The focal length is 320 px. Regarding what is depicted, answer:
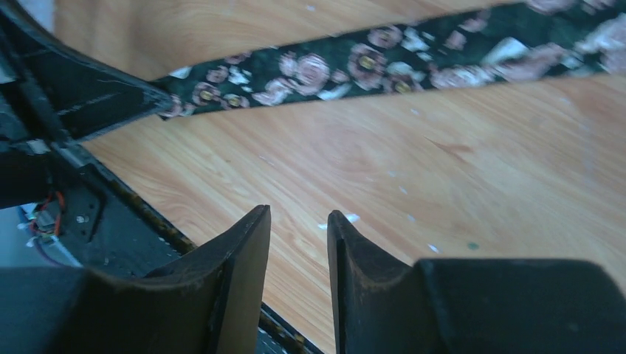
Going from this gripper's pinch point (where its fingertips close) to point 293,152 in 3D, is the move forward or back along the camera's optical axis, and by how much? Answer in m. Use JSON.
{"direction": "forward", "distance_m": 0.105}

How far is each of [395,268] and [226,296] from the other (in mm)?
40

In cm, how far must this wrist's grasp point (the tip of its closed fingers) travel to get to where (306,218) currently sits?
11.1

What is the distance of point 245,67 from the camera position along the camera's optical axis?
0.251 meters

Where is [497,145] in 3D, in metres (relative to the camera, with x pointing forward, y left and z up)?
(0.197, -0.118, 0.019)

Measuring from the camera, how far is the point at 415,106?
21.3 centimetres

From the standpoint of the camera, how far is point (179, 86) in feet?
0.883

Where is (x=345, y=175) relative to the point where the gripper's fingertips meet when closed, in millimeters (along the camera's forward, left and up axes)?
(91, -33, 18)

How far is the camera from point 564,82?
17.9cm

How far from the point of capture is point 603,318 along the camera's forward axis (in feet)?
0.099

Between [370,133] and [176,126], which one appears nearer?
[370,133]

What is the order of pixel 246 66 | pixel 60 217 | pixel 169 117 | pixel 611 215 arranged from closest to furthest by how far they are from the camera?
pixel 611 215
pixel 246 66
pixel 169 117
pixel 60 217

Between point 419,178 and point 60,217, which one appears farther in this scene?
point 60,217

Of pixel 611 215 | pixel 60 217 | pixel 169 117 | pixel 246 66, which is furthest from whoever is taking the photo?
pixel 60 217

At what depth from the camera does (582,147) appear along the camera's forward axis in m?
0.181

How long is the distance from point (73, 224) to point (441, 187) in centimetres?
40.7

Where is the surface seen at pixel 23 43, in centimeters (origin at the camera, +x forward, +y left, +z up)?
(20.1, 18.3, 8.4)

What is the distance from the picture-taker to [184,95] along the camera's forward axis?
27.0 centimetres

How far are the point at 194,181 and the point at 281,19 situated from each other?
163mm

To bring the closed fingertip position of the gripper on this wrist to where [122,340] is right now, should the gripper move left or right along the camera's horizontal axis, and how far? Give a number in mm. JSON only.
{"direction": "left", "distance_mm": 17}

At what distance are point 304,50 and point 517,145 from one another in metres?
0.157

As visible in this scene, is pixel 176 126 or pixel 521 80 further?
pixel 176 126

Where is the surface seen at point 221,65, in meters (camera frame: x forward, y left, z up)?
(0.257, 0.072, 0.090)

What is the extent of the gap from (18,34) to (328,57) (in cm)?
19.9

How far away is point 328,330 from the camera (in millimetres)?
268

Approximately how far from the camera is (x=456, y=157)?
8.18 inches

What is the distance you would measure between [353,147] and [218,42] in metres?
0.144
